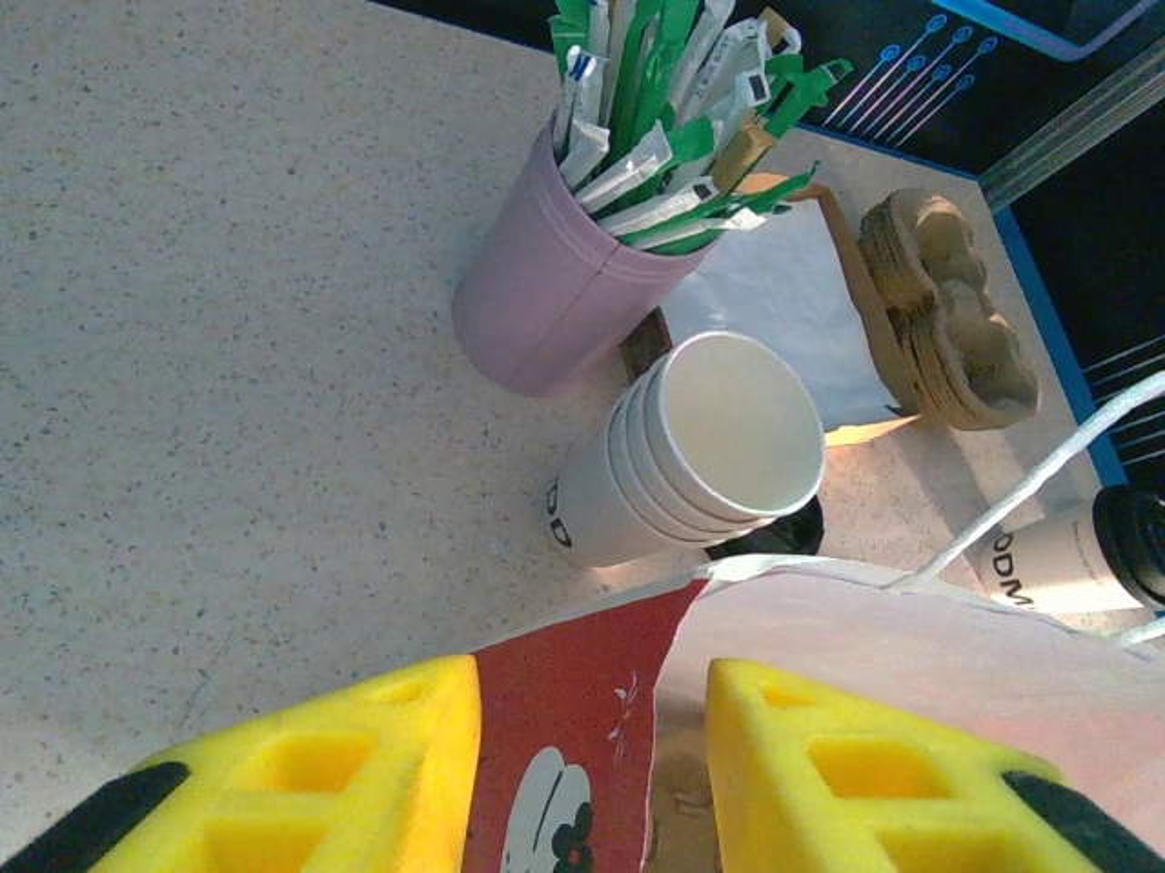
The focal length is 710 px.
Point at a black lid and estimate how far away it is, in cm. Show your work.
Position in the image: (1125, 513)
Edges: (1128, 486), (1128, 590)
Apparent size = 590 - 486 = 104 px
True size ~ 7.2 cm
Depth = focal length * true size / apparent size = 710 * 7.2 / 104 = 49.2 cm
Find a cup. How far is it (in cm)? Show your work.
Position in the image: (1094, 555)
Edges: (1069, 510), (1075, 612)
Apparent size = sqrt((1075 - 1069)**2 + (612 - 510)**2) = 102 px
True size ~ 7.7 cm
Depth = focal length * true size / apparent size = 710 * 7.7 / 102 = 53.6 cm
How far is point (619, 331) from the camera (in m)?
0.40
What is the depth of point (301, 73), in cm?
47.3
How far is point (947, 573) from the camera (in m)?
0.56
